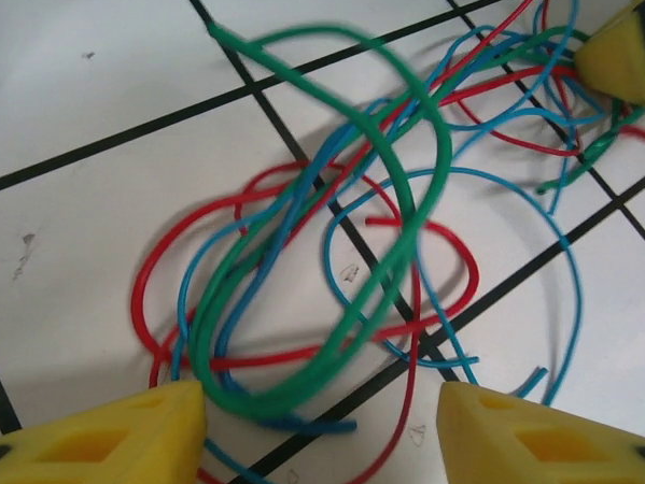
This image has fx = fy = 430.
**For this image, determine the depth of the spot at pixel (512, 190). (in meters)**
0.152 meters, roughly.

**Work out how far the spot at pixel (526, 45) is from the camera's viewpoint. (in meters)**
Depth: 0.177 meters.

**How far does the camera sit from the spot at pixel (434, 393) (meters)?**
I'd estimate 0.120 meters.

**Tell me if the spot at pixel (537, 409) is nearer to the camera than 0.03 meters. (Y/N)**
N

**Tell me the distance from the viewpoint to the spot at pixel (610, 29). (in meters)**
0.149 meters from the camera.

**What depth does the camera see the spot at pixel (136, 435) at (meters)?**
0.068 meters.

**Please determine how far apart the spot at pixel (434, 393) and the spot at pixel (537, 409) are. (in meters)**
Around 0.047 meters, point to point.

